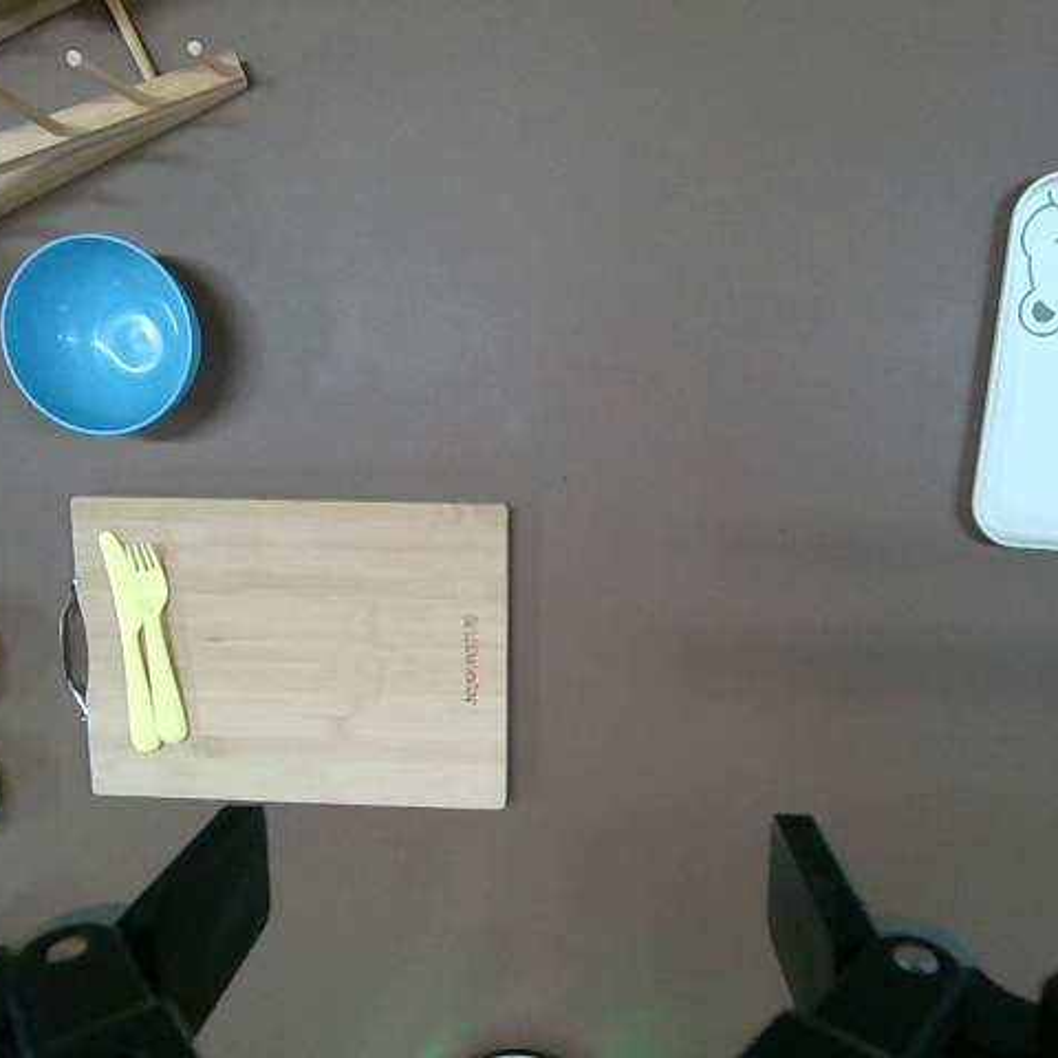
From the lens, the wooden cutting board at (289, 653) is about 65.0 centimeters away.
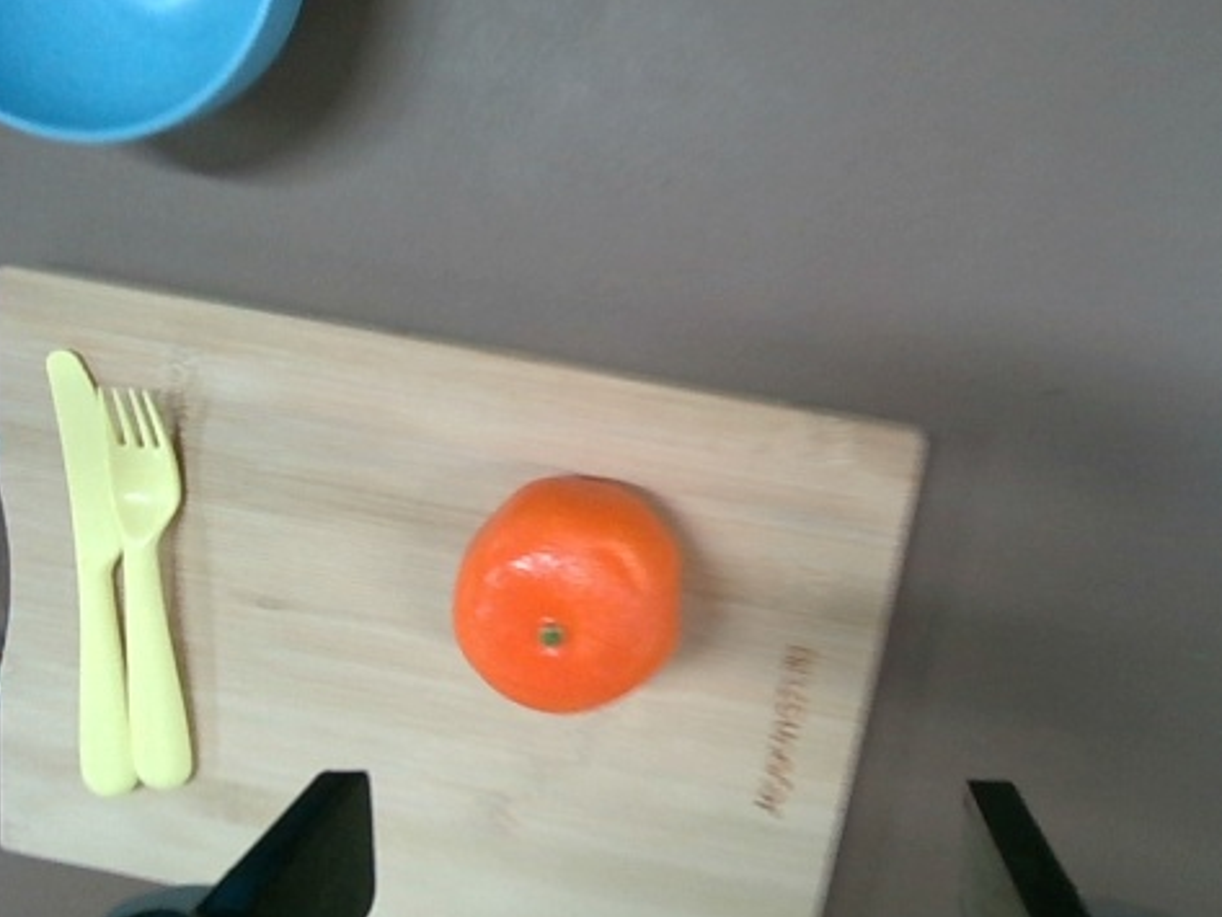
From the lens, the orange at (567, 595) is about 30.3 centimeters away.
